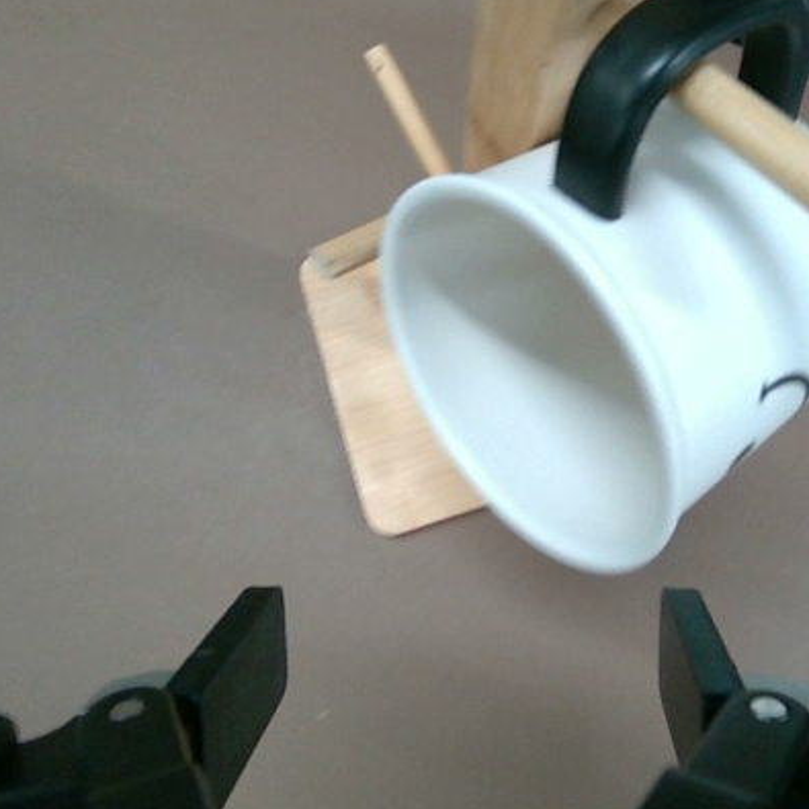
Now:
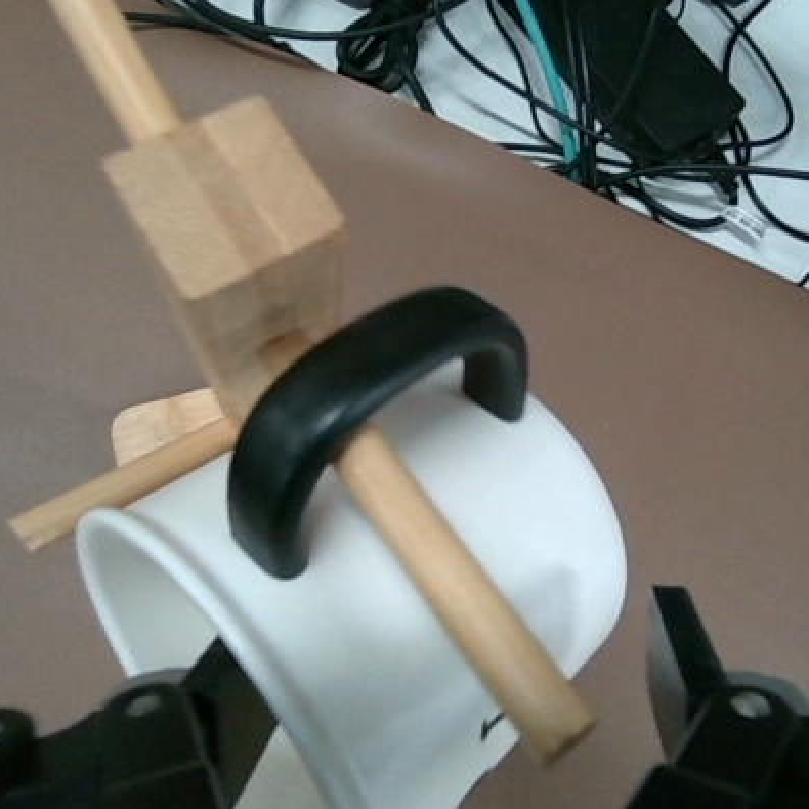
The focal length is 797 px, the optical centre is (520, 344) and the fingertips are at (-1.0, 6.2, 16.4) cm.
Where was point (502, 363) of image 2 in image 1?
[790, 46]
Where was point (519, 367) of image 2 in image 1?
[803, 53]
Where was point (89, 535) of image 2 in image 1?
[401, 225]
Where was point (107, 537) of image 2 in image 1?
[434, 206]
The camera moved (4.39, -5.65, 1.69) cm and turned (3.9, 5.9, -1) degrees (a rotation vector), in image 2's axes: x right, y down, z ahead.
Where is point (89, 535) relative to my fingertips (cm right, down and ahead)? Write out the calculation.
Same point in image 1: (401, 225)
Lens distortion: small
Without the rotation = (401, 225) rotated by (-3.9, -5.9, 1) degrees = (318, 275)
Parallax in y = 275 - 535 = -260 px
Pixels from centre = 275 - 344 = -69 px
Depth = (focal length × move down - pixels from centre × move ahead) / parallax = (797 × (-5.65) - (-69) × 1.69) / (-260) = (-4503.05 - (-116.61)) / (-260) = -4386.44 / (-260) = 16.9 cm
Right of the camera = (x - centre x) × depth / focal length = (89 - 520) × 16.9 / 797 = -9.1 cm
Down from the camera = (y - centre y) × depth / focal length = (535 - 344) × 16.9 / 797 = 4.1 cm
From the fingertips = (right, down, depth) - fingertips = (-9.1, 4.1, 16.9) - (-1.0, 6.2, 16.4) = (-8.1, -2.1, 0.5) cm
Between the fingers? no
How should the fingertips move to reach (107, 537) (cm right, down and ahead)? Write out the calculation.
Same point in image 1: (434, 206)
Lens distortion: small
Without the rotation = (434, 206) rotated by (-3.9, -5.9, 1) degrees = (353, 257)
Parallax in y = 257 - 537 = -280 px
Pixels from centre = 257 - 344 = -87 px
Depth = (focal length × move down - pixels from centre × move ahead) / parallax = (797 × (-5.65) - (-87) × 1.69) / (-280) = (-4503.05 - (-147.03)) / (-280) = -4356.02 / (-280) = 15.6 cm
Right of the camera = (x - centre x) × depth / focal length = (107 - 520) × 15.6 / 797 = -8.1 cm
Down from the camera = (y - centre y) × depth / focal length = (537 - 344) × 15.6 / 797 = 3.8 cm
From the fingertips = (right, down, depth) - fingertips = (-8.1, 3.8, 15.6) - (-1.0, 6.2, 16.4) = (-7.1, -2.4, -0.8) cm
Between the fingers? no
